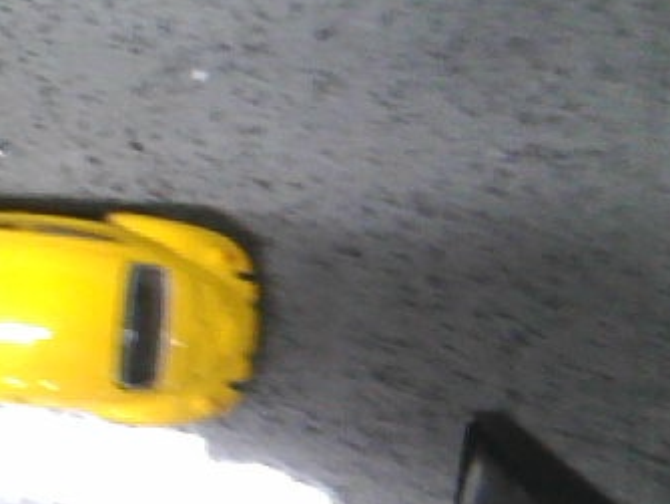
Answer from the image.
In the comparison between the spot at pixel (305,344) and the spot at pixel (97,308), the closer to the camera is the spot at pixel (97,308).
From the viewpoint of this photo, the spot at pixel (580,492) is 98 millimeters away.
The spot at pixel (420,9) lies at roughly 236 millimeters from the camera.
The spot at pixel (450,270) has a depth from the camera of 234 millimeters.
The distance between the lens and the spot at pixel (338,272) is 235 millimeters.
